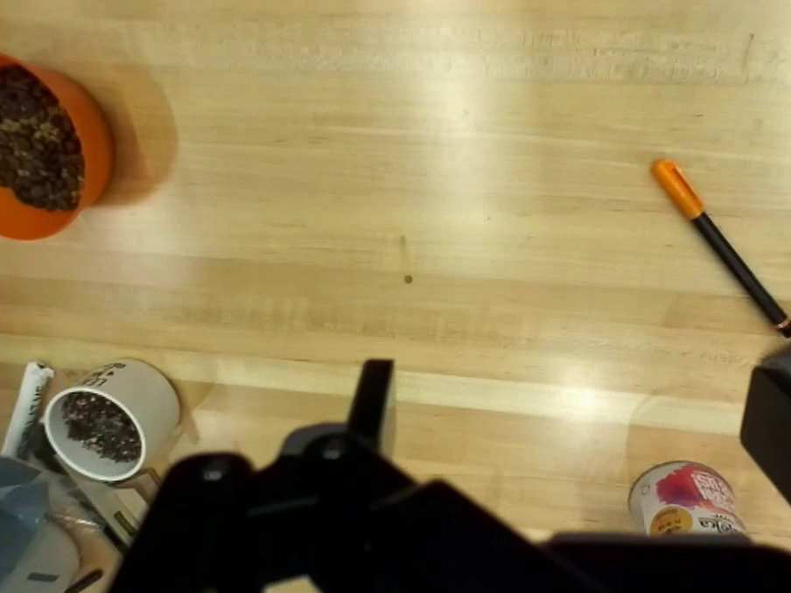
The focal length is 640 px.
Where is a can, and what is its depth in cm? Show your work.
Pixel: (682, 504)
Edge pixels: (627, 499), (733, 497)
Apparent size = √((733 − 627)² + (499 − 497)²) = 106 px
True size ≈ 7.4 cm
Distance from the camera = focal length × true size ÷ apparent size = 640 × 7.4 ÷ 106 = 44.7 cm
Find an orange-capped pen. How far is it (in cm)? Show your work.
Pixel: (726, 250)
Edge pixels: (657, 161), (789, 338)
Apparent size = √((789 − 657)² + (338 − 161)²) = 221 px
True size ≈ 14.6 cm
Distance from the camera = focal length × true size ÷ apparent size = 640 × 14.6 ÷ 221 = 42.3 cm
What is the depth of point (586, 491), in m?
0.50
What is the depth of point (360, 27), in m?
0.39
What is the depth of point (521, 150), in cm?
40.5
